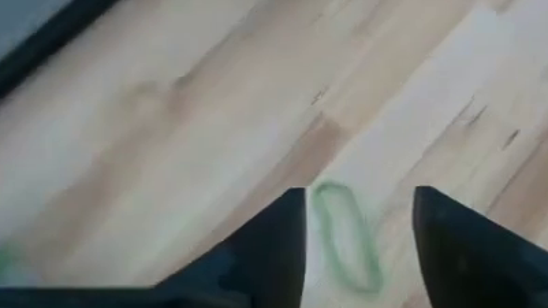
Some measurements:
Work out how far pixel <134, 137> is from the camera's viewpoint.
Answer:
roughly 13.3 in
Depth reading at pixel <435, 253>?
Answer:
roughly 3.5 in
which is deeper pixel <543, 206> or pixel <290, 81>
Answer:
pixel <290, 81>
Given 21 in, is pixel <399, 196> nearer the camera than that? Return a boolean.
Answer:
true
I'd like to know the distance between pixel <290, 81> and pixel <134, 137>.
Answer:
roughly 4.8 in
